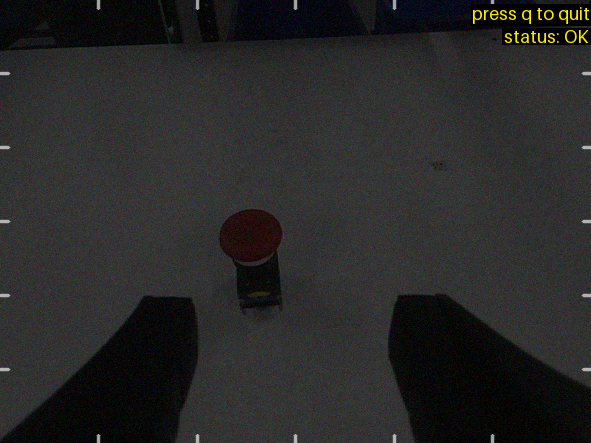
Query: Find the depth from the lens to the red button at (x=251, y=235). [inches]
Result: About 10.8 inches
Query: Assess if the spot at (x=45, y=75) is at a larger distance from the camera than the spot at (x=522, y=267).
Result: Yes
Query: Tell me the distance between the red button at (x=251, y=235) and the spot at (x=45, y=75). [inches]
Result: About 14.9 inches
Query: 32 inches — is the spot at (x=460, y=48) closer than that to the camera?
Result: Yes
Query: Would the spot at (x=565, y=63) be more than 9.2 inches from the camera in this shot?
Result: Yes
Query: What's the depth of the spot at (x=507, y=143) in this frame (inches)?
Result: About 16.8 inches
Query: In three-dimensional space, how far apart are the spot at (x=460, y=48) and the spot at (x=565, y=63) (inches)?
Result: About 4.5 inches
